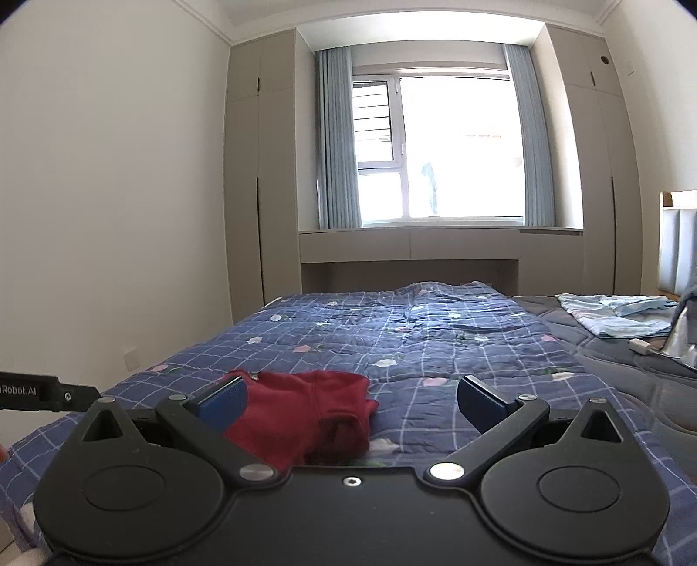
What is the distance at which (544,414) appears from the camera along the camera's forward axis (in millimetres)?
77

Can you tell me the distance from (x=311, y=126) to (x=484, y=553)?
263.7 centimetres

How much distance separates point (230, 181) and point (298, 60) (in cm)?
106.1

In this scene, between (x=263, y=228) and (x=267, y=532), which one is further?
(x=263, y=228)

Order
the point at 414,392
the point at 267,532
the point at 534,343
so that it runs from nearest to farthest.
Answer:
the point at 267,532
the point at 414,392
the point at 534,343

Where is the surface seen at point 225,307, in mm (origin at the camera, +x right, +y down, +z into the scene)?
(-905, 51, 2163)

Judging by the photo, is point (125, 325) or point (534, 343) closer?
point (534, 343)

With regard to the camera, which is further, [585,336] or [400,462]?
[585,336]

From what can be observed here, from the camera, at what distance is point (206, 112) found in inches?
70.52

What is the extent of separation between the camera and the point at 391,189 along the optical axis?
8.301 ft

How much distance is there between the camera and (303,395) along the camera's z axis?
0.452m

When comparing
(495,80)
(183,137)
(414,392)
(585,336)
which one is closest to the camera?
(414,392)

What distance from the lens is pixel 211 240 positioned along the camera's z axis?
6.579 ft

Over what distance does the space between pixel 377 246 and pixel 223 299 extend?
3.667 feet

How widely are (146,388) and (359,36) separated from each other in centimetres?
277.1

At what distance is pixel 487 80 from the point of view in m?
2.164

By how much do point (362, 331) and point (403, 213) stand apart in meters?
1.810

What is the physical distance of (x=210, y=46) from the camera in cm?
166.3

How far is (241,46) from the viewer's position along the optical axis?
1.876 meters

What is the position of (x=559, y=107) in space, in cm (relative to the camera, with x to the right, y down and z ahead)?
(146.6, -137.4, 167.1)

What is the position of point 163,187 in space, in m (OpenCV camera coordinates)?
(-1.067, -0.625, 1.513)

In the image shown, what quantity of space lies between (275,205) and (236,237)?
366mm

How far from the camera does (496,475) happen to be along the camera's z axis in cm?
5.2
